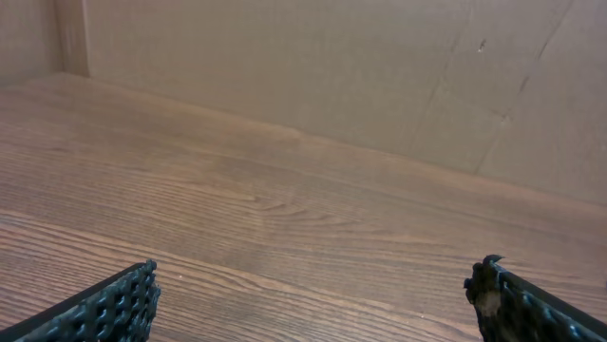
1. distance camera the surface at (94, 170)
0.377 metres
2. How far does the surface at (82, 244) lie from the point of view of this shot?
0.283 metres
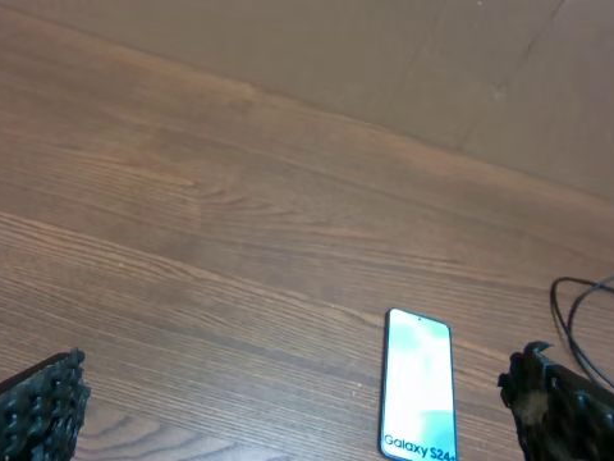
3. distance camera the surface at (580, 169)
0.739 metres
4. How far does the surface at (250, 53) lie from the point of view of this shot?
0.654 metres
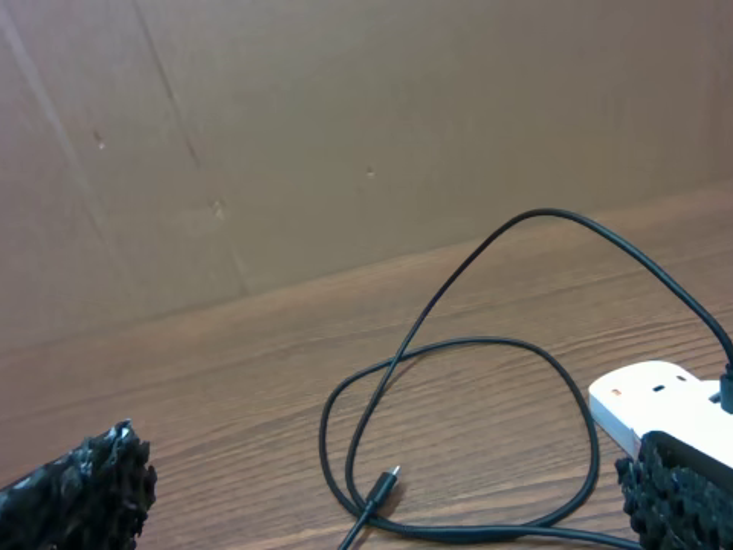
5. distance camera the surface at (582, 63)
0.551 metres
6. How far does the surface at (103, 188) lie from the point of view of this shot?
0.606 metres
